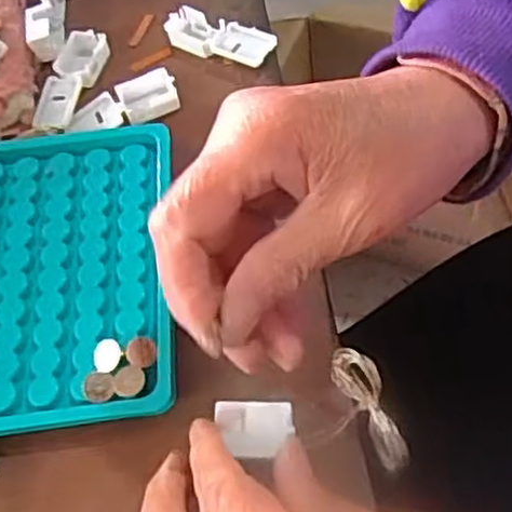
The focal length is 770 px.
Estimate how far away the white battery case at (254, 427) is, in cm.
26.3
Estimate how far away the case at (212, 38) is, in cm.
37.9
